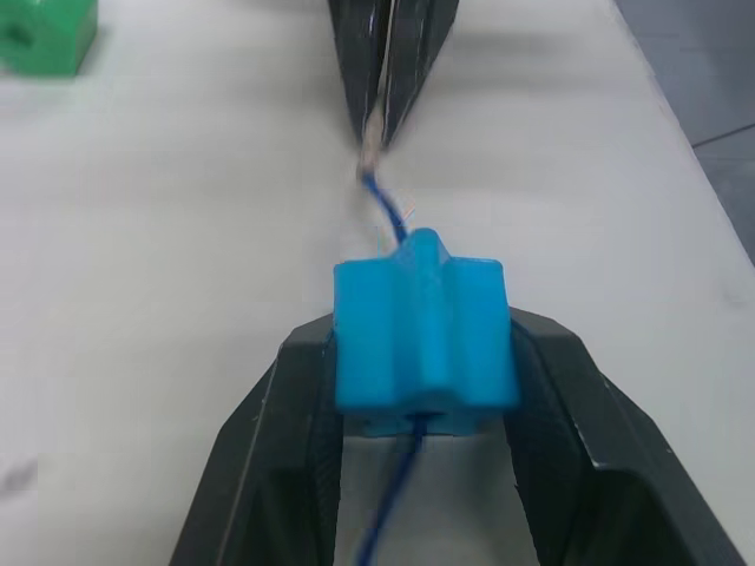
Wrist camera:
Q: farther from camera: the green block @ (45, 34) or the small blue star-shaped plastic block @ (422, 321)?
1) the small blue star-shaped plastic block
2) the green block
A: 2
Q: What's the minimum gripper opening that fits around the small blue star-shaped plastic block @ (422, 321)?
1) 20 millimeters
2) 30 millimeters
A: 2
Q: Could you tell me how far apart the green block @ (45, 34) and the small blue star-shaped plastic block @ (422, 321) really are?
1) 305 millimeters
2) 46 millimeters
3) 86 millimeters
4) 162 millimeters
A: 4
